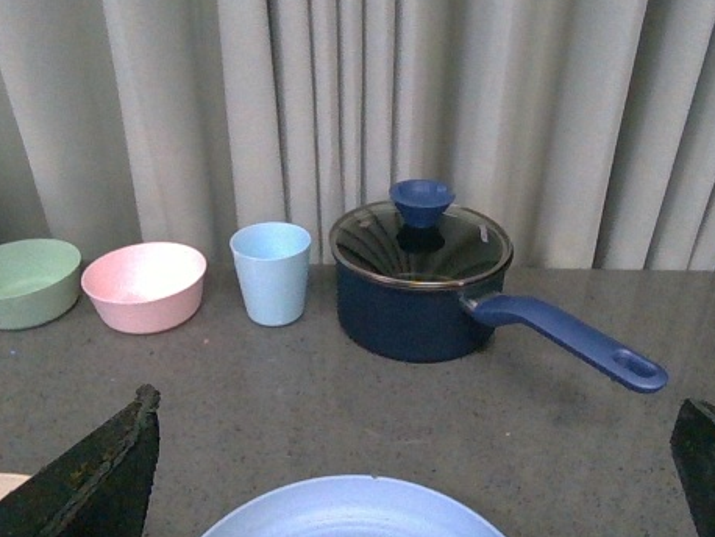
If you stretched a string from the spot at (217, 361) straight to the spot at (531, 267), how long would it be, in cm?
Around 38.3 cm.
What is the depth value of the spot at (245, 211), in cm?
Somewhere near 68.4 cm.
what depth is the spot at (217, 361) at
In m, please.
Depth: 0.562 m.
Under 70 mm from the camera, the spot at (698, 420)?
no
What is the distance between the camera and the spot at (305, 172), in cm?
About 65.8 cm from the camera.
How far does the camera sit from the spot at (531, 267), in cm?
It's 73.4 cm away.
